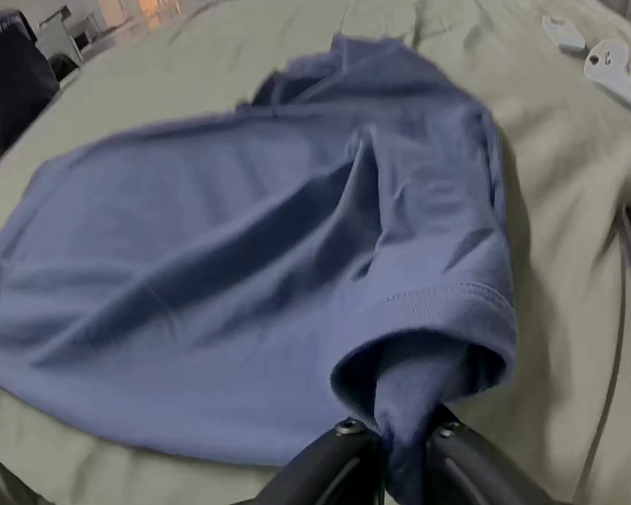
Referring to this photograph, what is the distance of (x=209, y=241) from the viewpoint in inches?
7.97

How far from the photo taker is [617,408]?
0.340 ft

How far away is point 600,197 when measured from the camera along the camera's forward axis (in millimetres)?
166

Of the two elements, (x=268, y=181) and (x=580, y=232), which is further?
(x=268, y=181)

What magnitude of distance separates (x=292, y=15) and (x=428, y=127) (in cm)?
48.1

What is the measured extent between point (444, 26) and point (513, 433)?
0.490 m

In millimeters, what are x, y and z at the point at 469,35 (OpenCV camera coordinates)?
(184, -299, 342)

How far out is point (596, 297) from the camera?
13.7 centimetres

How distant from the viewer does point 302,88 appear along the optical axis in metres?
0.279

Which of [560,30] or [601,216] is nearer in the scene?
[601,216]

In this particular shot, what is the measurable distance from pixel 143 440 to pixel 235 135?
24.0cm

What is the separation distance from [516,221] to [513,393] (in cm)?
10.9

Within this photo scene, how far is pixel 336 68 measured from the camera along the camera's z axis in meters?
0.275

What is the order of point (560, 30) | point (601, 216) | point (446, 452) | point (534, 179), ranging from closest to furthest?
point (446, 452)
point (601, 216)
point (534, 179)
point (560, 30)

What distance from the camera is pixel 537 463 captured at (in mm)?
106

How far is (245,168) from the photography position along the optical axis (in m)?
0.250

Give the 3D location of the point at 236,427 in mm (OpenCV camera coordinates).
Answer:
(-44, 86, 149)

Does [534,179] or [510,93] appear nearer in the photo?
[534,179]

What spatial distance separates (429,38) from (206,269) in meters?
0.383

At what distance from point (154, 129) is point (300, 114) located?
0.172 m

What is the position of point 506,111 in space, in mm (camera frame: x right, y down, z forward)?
(162, -131, 239)

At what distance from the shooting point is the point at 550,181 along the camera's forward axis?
188mm

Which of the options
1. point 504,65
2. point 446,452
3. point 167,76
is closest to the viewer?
point 446,452
